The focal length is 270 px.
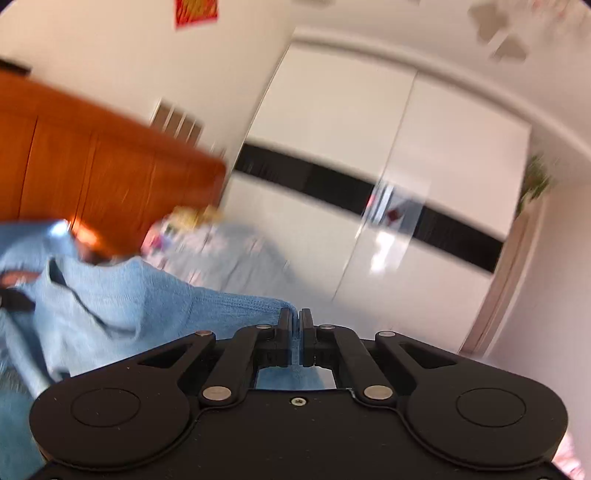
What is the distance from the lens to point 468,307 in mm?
1667

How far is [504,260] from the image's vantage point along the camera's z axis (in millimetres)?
2784

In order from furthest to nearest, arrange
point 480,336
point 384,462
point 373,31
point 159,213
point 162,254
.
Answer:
point 480,336 > point 373,31 > point 159,213 > point 162,254 > point 384,462

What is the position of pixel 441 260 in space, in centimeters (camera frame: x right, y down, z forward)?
(96.1, 9.1, 171.6)

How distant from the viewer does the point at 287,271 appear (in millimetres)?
1719

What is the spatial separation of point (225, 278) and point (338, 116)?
1401 millimetres

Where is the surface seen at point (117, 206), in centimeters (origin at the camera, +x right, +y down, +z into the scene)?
(-80.0, -17.5, 100.3)

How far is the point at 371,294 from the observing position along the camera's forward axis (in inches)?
72.34

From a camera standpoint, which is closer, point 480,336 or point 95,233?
point 95,233

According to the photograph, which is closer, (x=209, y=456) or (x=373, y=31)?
(x=209, y=456)

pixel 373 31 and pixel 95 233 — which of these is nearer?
pixel 95 233

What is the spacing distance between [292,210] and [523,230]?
3.010 meters

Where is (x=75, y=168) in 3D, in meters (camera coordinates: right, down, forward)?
(-0.835, -0.289, 0.737)

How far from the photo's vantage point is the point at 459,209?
166.4cm

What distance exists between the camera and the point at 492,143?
1554 mm

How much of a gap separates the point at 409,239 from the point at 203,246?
1.303m

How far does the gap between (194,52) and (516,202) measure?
2.334 meters

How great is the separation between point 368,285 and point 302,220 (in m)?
0.647

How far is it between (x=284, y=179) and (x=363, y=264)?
82.3 centimetres

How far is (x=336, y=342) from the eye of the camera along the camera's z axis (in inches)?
3.47

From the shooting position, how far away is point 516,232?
2.715m

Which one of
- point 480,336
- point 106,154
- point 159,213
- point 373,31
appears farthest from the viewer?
point 480,336

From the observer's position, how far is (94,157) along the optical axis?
81.3 cm
